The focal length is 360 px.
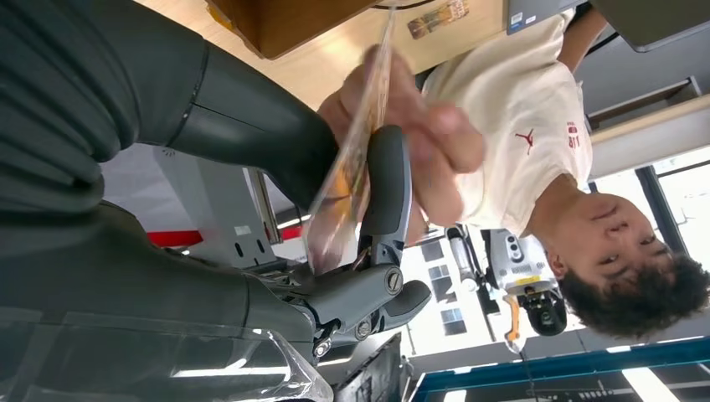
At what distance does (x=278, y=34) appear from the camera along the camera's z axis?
259 mm

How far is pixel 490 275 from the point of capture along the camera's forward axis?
6.305 feet

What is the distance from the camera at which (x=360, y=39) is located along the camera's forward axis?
532mm

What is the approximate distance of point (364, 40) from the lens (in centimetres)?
53.8

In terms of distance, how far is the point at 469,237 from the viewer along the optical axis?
6.961ft

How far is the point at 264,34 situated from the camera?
26.5cm
